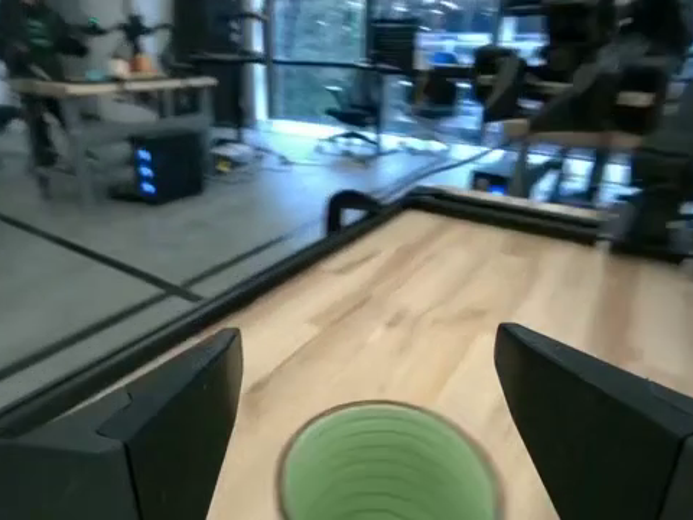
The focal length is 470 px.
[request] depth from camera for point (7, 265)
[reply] 238.3 cm.
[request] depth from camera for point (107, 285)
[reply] 223.5 cm.
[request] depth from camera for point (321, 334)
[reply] 45.7 cm.
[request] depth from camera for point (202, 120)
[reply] 364.7 cm.
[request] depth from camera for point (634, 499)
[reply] 6.7 cm.
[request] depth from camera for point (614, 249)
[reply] 67.9 cm.
